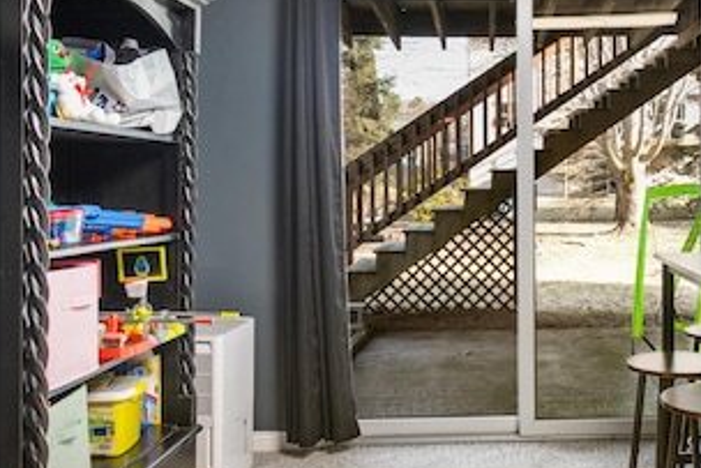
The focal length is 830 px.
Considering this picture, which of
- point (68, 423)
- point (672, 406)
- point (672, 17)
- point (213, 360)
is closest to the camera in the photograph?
point (672, 406)

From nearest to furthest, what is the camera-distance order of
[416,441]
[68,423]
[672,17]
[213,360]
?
1. [68,423]
2. [213,360]
3. [416,441]
4. [672,17]

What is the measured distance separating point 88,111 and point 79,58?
170mm

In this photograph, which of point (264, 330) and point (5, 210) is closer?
point (5, 210)

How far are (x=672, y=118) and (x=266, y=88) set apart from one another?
2602mm

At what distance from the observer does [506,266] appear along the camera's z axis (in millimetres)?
5980

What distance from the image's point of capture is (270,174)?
12.6ft

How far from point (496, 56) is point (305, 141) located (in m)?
1.41

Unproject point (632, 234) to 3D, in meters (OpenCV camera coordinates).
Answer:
(1.72, 0.01, 4.89)

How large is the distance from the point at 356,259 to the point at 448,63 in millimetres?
1647

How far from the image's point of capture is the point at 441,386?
486 cm

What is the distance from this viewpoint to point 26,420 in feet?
7.11

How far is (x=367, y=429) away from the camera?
392cm

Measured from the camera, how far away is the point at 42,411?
218cm

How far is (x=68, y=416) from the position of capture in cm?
239

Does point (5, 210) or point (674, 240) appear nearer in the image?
point (5, 210)

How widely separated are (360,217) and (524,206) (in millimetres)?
1719

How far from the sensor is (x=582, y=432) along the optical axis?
376cm

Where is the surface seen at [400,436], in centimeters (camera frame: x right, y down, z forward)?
(24, 92, 389)

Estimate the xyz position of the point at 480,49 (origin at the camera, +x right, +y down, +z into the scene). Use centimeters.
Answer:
(71, -101, 445)

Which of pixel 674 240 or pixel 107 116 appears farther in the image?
pixel 674 240

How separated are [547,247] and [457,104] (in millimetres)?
1150

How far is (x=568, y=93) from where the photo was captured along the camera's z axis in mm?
5285
